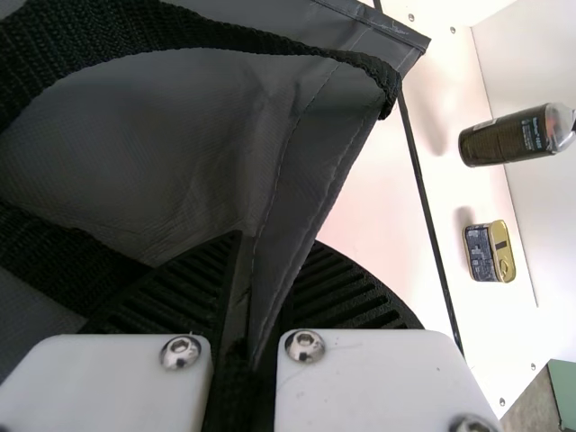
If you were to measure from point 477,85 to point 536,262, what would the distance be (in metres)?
0.371

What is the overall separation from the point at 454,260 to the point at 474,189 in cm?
15.5

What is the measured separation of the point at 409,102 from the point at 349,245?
269 mm

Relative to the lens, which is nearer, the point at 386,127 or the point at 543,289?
the point at 386,127

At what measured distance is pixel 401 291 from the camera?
46.8cm

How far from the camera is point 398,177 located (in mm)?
503

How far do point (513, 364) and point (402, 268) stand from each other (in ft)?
1.106

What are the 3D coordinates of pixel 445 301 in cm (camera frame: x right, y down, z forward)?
(23.4, 13.7, 52.2)

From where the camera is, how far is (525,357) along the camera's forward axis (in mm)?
639

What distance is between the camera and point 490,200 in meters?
0.653

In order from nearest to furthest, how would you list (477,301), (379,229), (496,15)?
1. (379,229)
2. (477,301)
3. (496,15)

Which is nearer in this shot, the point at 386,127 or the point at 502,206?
the point at 386,127

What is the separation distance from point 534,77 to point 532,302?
0.433 meters

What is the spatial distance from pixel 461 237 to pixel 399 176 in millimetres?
172

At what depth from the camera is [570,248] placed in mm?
649

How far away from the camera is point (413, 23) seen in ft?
1.939

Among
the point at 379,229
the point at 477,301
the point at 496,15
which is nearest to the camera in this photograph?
the point at 379,229

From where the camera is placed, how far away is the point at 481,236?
55.6 centimetres

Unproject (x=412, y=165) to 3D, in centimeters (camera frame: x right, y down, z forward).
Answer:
(18.8, -6.8, 52.8)

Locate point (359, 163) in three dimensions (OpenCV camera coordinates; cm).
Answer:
(9.3, -6.1, 45.9)

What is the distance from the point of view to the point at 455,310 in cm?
53.6

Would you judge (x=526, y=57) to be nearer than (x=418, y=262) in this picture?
No

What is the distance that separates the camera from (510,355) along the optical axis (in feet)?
2.004
